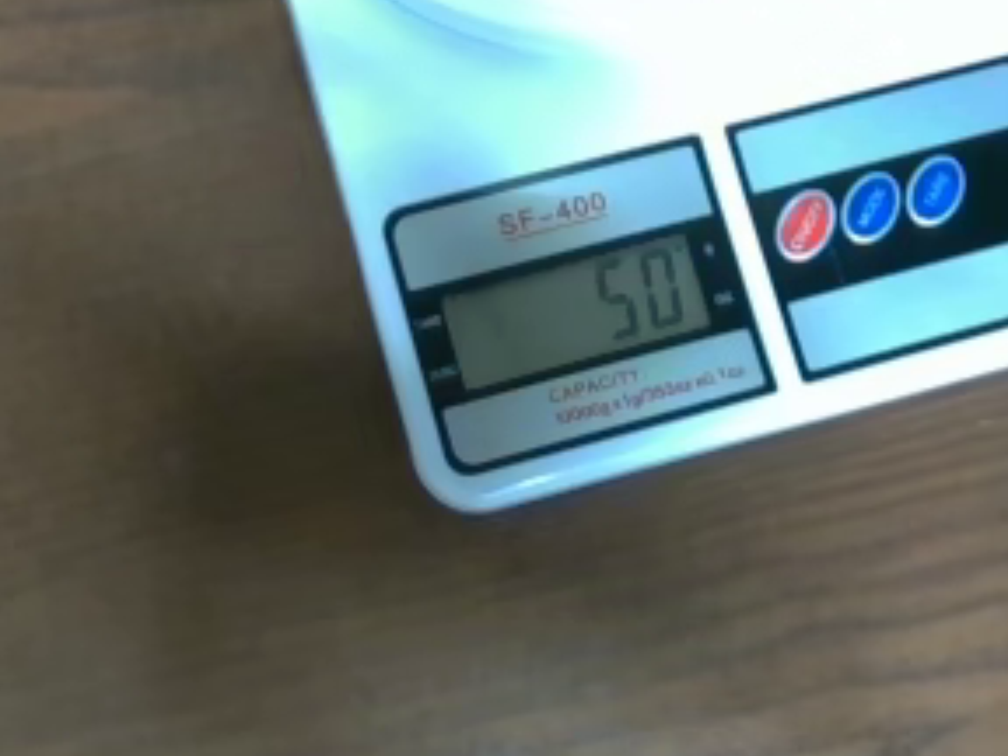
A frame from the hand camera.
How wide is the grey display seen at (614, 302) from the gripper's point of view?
0.8 in.
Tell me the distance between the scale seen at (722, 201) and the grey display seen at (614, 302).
1.2 in.
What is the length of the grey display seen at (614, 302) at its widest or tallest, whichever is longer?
2.0 in.
